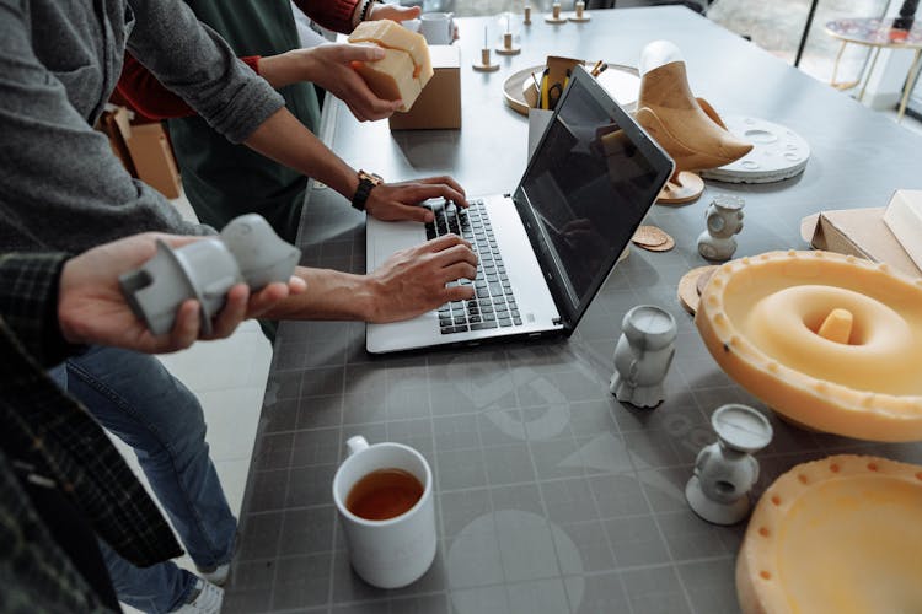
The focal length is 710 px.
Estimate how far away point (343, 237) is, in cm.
108.7
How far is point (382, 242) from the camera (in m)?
1.04
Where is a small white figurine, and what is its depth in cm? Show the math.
Position in the image: (728, 464)
Edges: (709, 521), (748, 407)
Span in pixels = √((748 - 709)² + (521 - 407)²) = 120 px
Actual span ≈ 10.9 cm
Distance from the camera = focal length · actual span / span in pixels = 710 · 10.9 / 120 = 64.5 cm
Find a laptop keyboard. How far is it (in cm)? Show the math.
Position in the image: (486, 279)
Edges: (460, 208), (488, 328)
Span in pixels = √((488 - 460)² + (328 - 208)²) = 123 px
Actual span ≈ 16.1 cm
Distance from the camera = focal length · actual span / span in pixels = 710 · 16.1 / 123 = 92.9 cm
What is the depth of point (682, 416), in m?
0.77
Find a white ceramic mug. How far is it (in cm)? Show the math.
Position in the image: (390, 536)
Edges: (364, 437), (398, 587)
Span in pixels = √((398 - 364)² + (587 - 437)²) = 154 px
Actual span ≈ 13.2 cm
Distance from the camera = focal length · actual span / span in pixels = 710 · 13.2 / 154 = 60.9 cm
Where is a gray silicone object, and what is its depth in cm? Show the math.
Position in the image: (208, 272)
Edges: (128, 302), (288, 243)
Span in pixels = √((288 - 128)² + (302 - 243)²) = 171 px
Actual span ≈ 12.8 cm
Distance from the camera = focal length · actual span / span in pixels = 710 · 12.8 / 171 = 53.1 cm
